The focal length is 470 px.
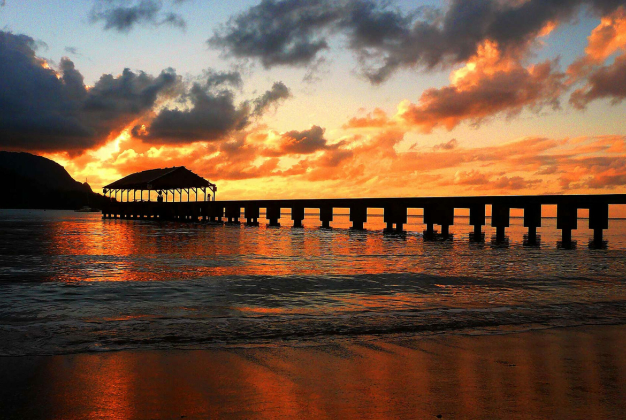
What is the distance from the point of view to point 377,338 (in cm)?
455

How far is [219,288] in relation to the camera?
7859mm

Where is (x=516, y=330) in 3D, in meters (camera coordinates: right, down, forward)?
(2.17, 1.29, 4.98)

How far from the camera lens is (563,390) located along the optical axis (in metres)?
3.15

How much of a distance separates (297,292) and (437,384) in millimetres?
4300

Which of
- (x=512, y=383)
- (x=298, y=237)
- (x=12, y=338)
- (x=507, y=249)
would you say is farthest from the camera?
(x=298, y=237)

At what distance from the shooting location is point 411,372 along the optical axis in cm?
352

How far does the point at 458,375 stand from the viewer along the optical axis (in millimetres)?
3443

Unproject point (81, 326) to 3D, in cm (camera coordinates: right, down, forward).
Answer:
(-249, 125, 500)

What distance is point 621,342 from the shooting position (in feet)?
14.6

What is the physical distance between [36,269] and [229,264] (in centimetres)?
421

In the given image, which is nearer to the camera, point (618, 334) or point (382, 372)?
point (382, 372)

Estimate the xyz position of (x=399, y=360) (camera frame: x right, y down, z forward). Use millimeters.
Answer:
(713, 1241, 3846)

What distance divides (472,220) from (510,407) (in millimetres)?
27307

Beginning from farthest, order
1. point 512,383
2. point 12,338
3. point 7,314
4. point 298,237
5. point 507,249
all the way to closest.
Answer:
1. point 298,237
2. point 507,249
3. point 7,314
4. point 12,338
5. point 512,383

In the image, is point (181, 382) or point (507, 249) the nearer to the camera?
point (181, 382)

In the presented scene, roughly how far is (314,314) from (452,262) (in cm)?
748

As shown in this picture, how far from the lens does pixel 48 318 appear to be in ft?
17.9

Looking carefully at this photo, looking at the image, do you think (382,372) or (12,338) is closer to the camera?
(382,372)

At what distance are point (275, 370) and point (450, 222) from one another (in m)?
26.1

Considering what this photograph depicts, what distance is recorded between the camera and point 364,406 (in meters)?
2.87

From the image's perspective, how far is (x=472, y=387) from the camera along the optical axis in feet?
10.5

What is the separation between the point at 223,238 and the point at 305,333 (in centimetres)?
1800
